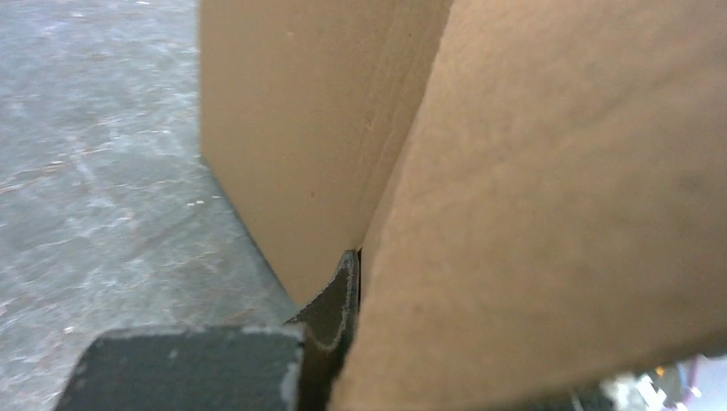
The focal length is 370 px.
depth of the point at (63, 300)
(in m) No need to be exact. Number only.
0.24

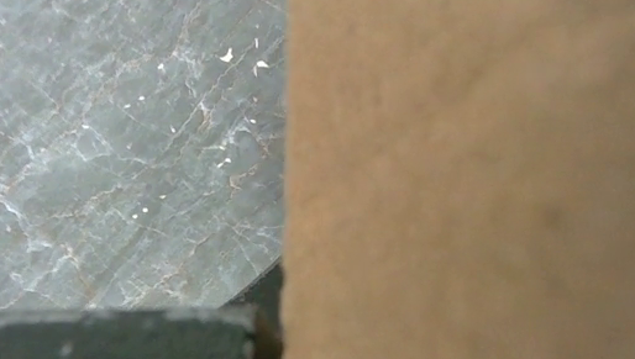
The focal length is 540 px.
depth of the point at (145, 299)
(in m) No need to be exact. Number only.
0.34

